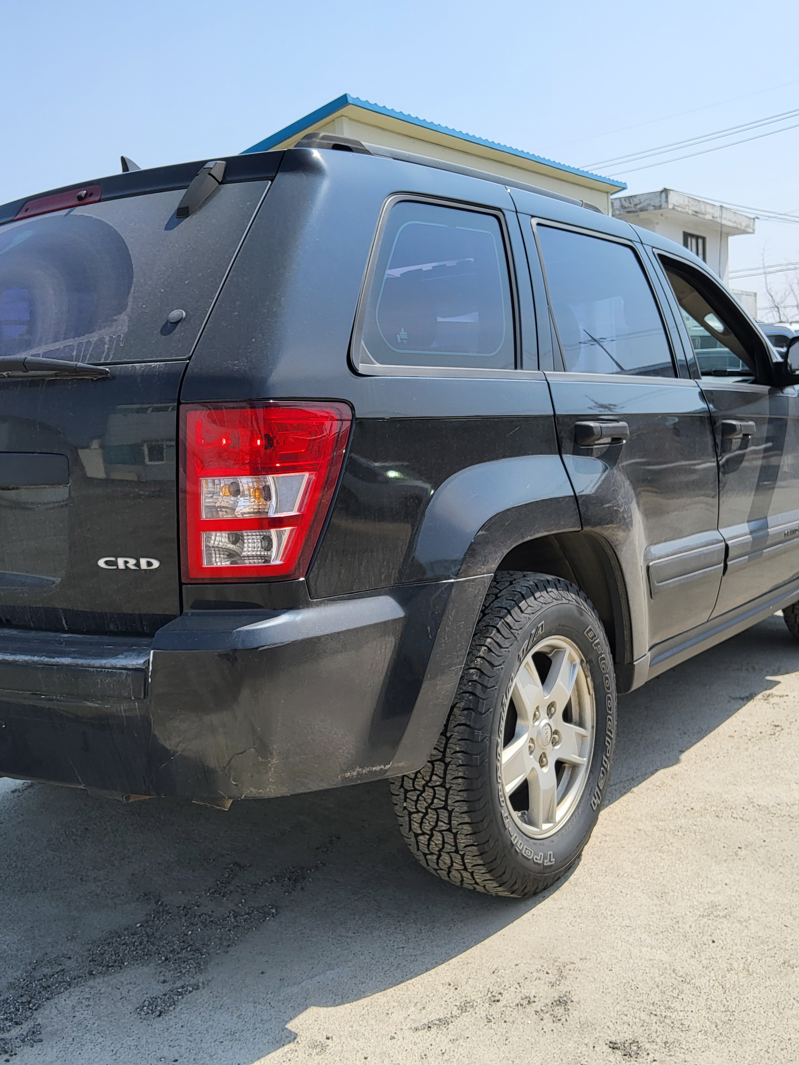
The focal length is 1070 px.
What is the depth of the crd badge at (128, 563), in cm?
187.6
